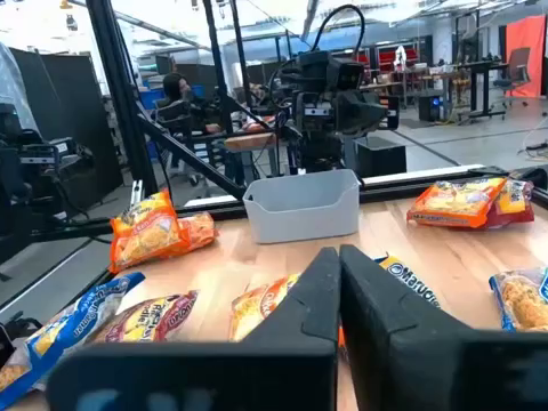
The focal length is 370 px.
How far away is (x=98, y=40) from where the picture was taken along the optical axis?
69.1cm

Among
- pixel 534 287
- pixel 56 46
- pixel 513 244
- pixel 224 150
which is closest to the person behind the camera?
pixel 534 287

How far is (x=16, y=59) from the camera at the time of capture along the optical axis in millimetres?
3412

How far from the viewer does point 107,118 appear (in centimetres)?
458.4

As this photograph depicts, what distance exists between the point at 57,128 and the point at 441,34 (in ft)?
15.928

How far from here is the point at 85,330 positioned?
0.370 metres

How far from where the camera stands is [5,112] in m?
0.720

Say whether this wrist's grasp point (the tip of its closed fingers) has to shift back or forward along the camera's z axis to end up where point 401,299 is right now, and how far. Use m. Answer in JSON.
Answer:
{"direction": "back", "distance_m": 0.038}

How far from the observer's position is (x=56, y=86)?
3.832 metres

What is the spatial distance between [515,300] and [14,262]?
363.8cm

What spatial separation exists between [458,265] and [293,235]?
256 mm

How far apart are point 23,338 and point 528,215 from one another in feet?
2.171

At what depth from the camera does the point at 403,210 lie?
67.5cm

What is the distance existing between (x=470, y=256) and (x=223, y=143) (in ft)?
6.321

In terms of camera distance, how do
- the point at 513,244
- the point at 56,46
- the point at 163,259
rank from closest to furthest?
1. the point at 513,244
2. the point at 163,259
3. the point at 56,46

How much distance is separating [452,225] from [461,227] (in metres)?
0.031

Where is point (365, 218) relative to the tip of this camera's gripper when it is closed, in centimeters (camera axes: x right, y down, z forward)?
(15.0, 0.6, 56.0)

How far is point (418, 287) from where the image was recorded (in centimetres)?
38.4

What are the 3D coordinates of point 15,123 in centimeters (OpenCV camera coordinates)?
(-49.5, -15.7, 73.9)

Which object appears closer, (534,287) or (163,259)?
(534,287)

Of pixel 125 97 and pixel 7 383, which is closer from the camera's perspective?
pixel 7 383

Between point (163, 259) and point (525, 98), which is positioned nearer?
point (163, 259)

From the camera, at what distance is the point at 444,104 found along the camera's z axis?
5.157 metres

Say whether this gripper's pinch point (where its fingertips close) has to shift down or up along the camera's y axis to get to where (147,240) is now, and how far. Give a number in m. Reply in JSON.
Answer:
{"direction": "down", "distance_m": 0.039}

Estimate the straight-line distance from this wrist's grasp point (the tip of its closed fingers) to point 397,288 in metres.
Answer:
0.035

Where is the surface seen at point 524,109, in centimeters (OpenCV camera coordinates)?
(355.3, -136.8, 502.2)

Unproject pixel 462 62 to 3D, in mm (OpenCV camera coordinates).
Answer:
(2614, -1982, 4959)
